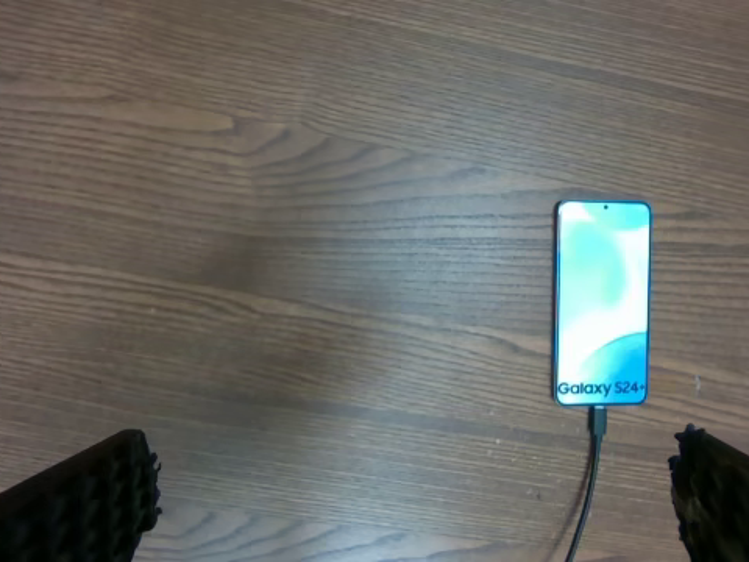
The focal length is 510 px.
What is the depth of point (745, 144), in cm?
40.7
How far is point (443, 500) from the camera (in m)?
0.39
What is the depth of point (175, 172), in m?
0.36
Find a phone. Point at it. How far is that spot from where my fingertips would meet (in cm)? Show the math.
Where the fingertips would meet: pixel (397, 461), depth ~ 9.5 cm
Phone: pixel (604, 227), depth ~ 38.6 cm
Ahead = object depth - fingertip depth = 38.6 - 9.5 = 29.1 cm
Right of the fingertips ~ 15.5 cm
Down from the fingertips ~ -7.5 cm
Total distance = sqrt(ahead**2 + right**2 + down**2) = sqrt(29.1**2 + 15.5**2 + (-7.5)**2) = 33.8 cm
